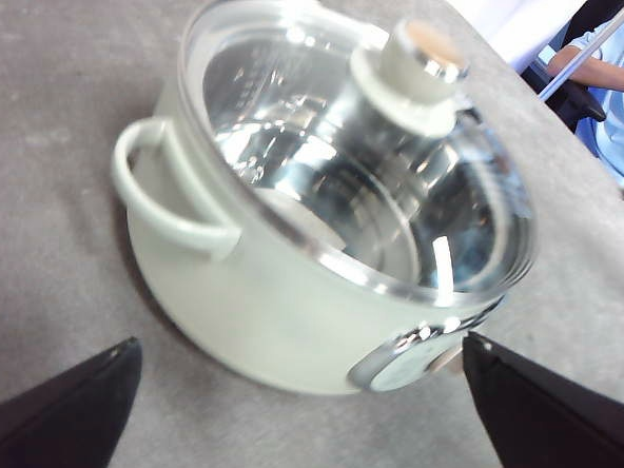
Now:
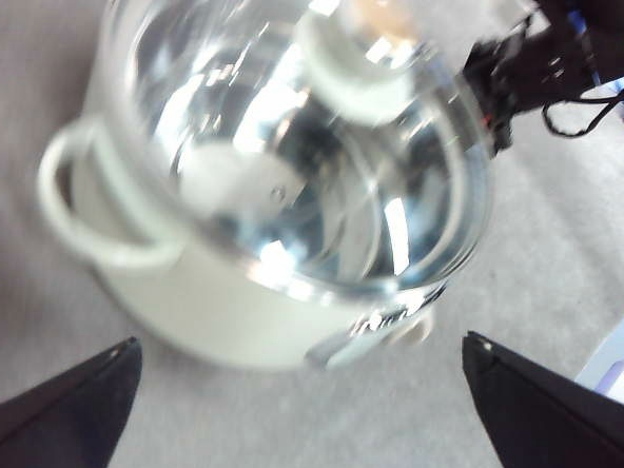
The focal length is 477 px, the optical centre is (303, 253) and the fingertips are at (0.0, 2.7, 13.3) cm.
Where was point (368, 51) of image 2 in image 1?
[426, 64]
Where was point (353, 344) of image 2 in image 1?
[399, 362]
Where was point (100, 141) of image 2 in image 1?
[171, 133]
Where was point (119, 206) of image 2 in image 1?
[184, 189]
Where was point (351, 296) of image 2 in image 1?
[404, 296]
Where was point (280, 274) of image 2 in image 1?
[334, 258]
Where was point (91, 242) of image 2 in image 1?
[159, 212]
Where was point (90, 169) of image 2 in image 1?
[157, 161]
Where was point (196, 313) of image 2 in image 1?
[242, 312]
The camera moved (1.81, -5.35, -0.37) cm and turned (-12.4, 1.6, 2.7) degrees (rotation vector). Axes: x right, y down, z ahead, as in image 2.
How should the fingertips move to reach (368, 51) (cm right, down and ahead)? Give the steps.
Match in image 1: (426, 64)
Lens distortion: small
Corrected for the turn = (426, 64) rotated by (12.4, -1.6, -2.7) degrees = (413, -73)
Disparity in y = -73 - 51 = -124 px
Pixels from centre = -73 - 253 = -326 px
Depth = (focal length * move down - pixels from centre * move ahead) / disparity = (477 * (-5.35) - (-326) * (-0.37)) / (-124) = (-2551.95 - 120.62) / (-124) = -2672.57 / (-124) = 21.6 cm
Right of the camera = (x - centre x) * depth / focal length = (368 - 303) * 21.6 / 477 = 2.9 cm
Down from the camera = (y - centre y) * depth / focal length = (51 - 253) * 21.6 / 477 = -9.1 cm
From the fingertips = (right, down, depth) - fingertips = (2.9, -9.1, 21.6) - (0.0, 2.7, 13.3) = (2.9, -11.8, 8.3) cm
Is that point where the fingertips would close? no
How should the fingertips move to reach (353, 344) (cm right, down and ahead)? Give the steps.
Match in image 1: (399, 362)
Lens distortion: small
Corrected for the turn = (399, 362) rotated by (12.4, -1.6, -2.7) degrees = (386, 253)
Disparity in y = 253 - 344 = -91 px
Pixels from centre = 253 - 253 = 0 px
Depth = (focal length * move down - pixels from centre * move ahead) / disparity = (477 * (-5.35) - 0 * (-0.37)) / (-91) = (-2551.95 - 0) / (-91) = -2551.95 / (-91) = 28.0 cm
Right of the camera = (x - centre x) * depth / focal length = (353 - 303) * 28.0 / 477 = 2.9 cm
Down from the camera = (y - centre y) * depth / focal length = (344 - 253) * 28.0 / 477 = 5.3 cm
From the fingertips = (right, down, depth) - fingertips = (2.9, 5.3, 28.0) - (0.0, 2.7, 13.3) = (2.9, 2.6, 14.7) cm
Is that point where the fingertips would close? no
